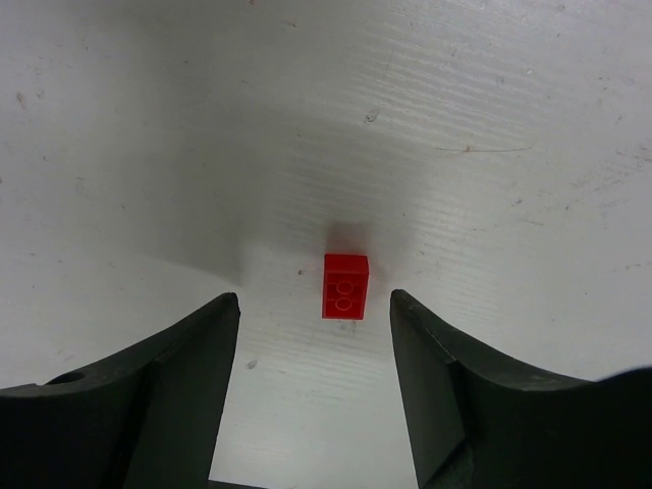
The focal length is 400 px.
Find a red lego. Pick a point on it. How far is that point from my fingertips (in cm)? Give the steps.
Where the fingertips would meet: at (313, 299), depth ~ 14.9 cm
Red lego: at (344, 270), depth ~ 14.2 cm
Ahead = object depth - fingertip depth = 14.2 - 14.9 = -0.7 cm
Right of the fingertips ~ 1.1 cm
Down from the fingertips ~ -1.1 cm
Distance = sqrt(ahead**2 + right**2 + down**2) = sqrt((-0.7)**2 + 1.1**2 + (-1.1)**2) = 1.7 cm
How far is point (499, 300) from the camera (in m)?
0.164
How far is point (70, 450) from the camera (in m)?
0.056
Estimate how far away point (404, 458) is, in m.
0.237
